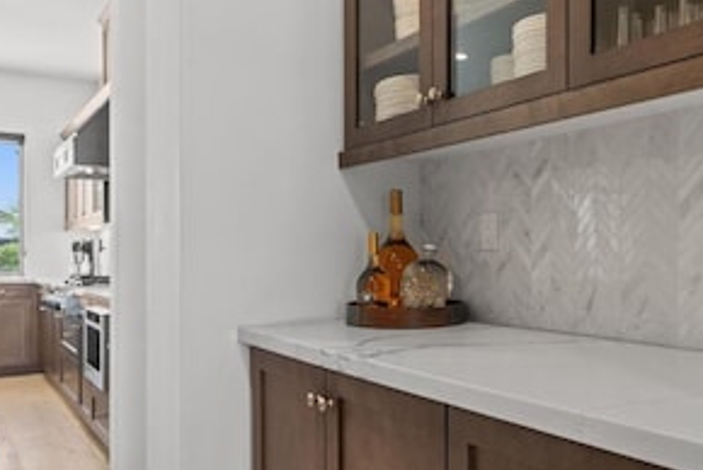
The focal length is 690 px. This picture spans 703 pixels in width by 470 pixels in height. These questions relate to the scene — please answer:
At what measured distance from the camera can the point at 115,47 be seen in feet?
11.0

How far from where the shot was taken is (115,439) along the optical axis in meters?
3.30

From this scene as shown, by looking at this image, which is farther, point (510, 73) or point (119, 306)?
point (119, 306)

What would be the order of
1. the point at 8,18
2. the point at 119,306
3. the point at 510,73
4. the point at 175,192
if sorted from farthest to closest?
the point at 8,18 → the point at 119,306 → the point at 175,192 → the point at 510,73

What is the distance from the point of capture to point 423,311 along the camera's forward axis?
1857 millimetres

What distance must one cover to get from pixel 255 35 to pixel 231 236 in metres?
0.58

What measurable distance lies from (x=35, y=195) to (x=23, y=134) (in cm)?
59

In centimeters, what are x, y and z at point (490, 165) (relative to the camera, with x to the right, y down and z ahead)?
(41, -20, 197)

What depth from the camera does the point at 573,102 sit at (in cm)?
129

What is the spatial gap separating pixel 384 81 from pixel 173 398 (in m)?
1.05

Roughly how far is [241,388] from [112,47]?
80.8 inches

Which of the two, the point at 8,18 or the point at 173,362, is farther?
the point at 8,18

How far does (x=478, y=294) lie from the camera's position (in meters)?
2.03

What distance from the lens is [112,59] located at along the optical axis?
3429 mm

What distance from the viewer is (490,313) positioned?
1972mm

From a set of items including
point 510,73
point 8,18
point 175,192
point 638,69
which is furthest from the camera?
point 8,18

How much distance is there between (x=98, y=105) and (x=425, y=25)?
3.15m

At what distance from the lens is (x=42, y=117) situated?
24.3 ft

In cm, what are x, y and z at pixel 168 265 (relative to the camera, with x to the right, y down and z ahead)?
(-49, 9, 201)

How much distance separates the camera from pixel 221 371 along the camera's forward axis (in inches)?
78.2

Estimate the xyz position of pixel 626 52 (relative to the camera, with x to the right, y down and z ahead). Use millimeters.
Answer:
(490, -325, 1185)

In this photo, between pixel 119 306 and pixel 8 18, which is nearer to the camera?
pixel 119 306

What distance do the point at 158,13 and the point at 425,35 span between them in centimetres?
86
